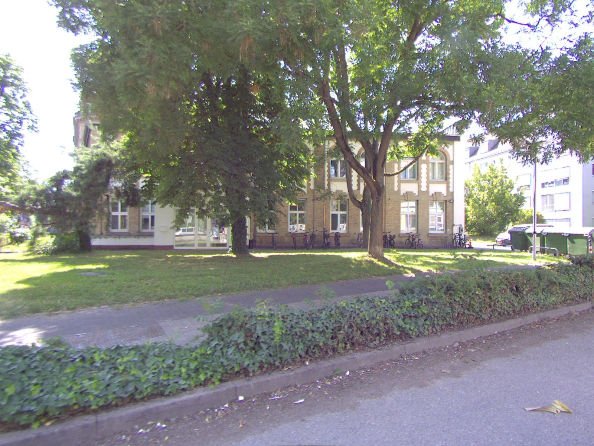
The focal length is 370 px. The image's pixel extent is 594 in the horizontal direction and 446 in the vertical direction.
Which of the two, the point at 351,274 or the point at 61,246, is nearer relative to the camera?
the point at 351,274

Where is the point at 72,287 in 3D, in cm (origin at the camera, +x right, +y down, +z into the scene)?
(-455, 127, 762)

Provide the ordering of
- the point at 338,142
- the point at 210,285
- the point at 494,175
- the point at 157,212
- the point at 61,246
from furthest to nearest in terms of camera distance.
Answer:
the point at 494,175 > the point at 157,212 > the point at 61,246 > the point at 338,142 > the point at 210,285

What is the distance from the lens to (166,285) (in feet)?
25.3

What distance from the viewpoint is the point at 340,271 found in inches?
385

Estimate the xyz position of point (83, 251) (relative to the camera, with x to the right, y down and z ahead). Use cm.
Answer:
(-1019, 130, 1797)

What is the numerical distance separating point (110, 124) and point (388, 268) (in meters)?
8.51

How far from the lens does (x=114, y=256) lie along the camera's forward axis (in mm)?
14846

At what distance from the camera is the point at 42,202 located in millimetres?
17212

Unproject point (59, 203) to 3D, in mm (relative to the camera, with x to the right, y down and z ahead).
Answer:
(-11094, -886, 17626)

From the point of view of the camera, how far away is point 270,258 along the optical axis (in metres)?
13.1

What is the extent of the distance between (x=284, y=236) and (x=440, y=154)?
12.7m

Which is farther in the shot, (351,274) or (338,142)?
(338,142)

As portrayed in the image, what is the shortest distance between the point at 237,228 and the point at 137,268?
6.66 metres

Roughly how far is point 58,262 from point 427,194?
21.8m

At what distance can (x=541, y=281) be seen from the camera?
6.02m

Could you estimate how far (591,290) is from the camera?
6.99m

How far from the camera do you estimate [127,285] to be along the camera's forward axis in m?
7.79

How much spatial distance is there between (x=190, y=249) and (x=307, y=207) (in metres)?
9.16

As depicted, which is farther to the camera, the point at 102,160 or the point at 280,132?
the point at 102,160

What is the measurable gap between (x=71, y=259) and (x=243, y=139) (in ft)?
25.1

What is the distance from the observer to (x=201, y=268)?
33.7 ft

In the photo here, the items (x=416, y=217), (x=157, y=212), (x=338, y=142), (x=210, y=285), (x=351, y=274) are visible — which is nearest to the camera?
(x=210, y=285)
